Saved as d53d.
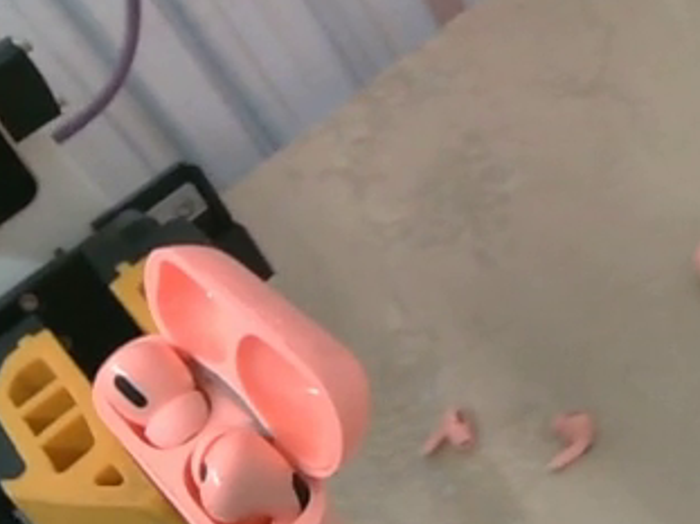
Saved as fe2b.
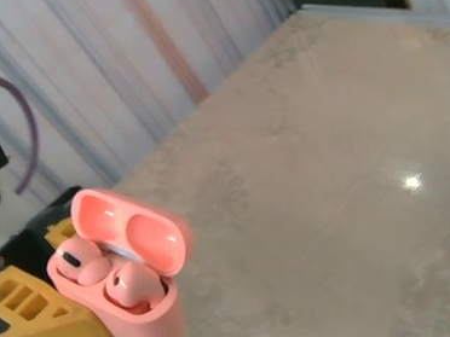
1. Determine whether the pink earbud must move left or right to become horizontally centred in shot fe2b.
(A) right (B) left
A
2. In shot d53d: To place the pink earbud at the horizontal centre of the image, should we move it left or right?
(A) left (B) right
B
